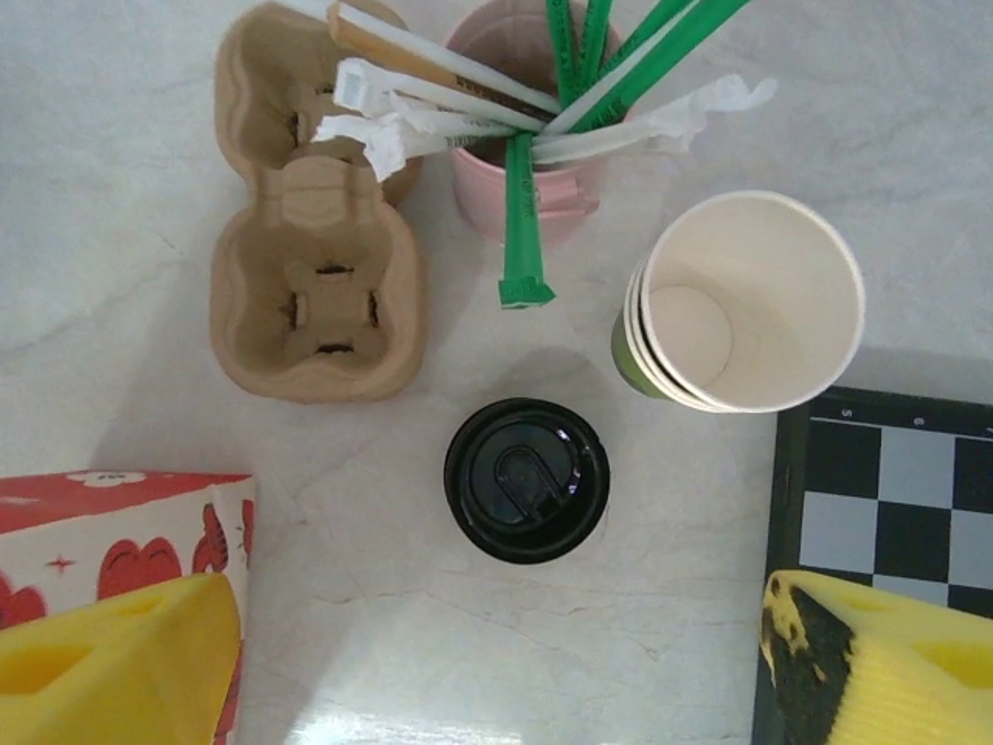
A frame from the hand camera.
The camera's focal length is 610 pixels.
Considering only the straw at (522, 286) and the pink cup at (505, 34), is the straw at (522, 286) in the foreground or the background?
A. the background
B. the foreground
B

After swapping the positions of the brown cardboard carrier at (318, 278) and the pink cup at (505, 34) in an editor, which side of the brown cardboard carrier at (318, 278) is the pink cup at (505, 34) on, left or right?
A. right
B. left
B

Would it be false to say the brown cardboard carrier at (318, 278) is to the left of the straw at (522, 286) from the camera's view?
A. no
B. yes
A

